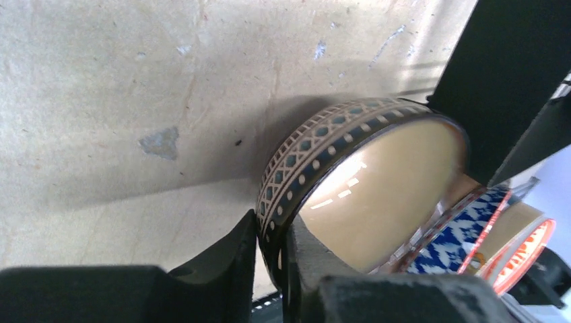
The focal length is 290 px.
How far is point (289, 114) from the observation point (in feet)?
0.505

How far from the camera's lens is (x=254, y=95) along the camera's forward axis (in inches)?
5.34

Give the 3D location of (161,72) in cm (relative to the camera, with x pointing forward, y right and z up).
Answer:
(10.8, -4.8, 3.5)

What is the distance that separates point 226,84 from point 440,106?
0.398 feet

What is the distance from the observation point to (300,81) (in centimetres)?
14.5

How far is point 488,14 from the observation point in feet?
0.451

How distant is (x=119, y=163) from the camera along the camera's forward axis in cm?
12.1

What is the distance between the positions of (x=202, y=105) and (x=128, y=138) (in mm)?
33

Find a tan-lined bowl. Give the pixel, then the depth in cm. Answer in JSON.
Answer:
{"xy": [384, 182], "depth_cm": 16.4}

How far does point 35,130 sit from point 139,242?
76 millimetres

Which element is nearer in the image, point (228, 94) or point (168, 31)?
point (168, 31)

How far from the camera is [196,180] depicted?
14.7cm

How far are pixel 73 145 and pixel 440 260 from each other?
8.12 inches

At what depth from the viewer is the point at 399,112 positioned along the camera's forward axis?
11.2 centimetres

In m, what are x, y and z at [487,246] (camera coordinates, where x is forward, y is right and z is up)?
(0.312, 0.216, -0.090)

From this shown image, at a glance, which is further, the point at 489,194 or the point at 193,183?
the point at 489,194

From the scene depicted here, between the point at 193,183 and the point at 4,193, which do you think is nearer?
the point at 4,193

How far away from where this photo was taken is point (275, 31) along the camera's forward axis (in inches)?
4.82
